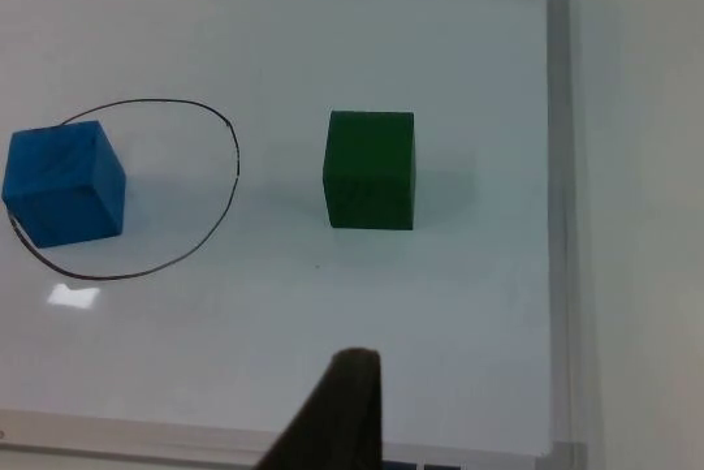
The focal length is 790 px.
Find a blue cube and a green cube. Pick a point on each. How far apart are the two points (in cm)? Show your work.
Blue cube: at (64, 184), depth ≈ 43.1 cm
Green cube: at (370, 171), depth ≈ 43.0 cm
Offset in the image plane ≈ 16.5 cm
Depth offset = 43.1 - 43.0 = 0.1 cm
Distance = √(offset in the image plane² + depth offset²) = √(16.5² + 0.1²) = 16.5 cm
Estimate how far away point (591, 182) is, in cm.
48.9
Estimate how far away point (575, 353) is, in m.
0.414
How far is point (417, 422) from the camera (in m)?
0.392
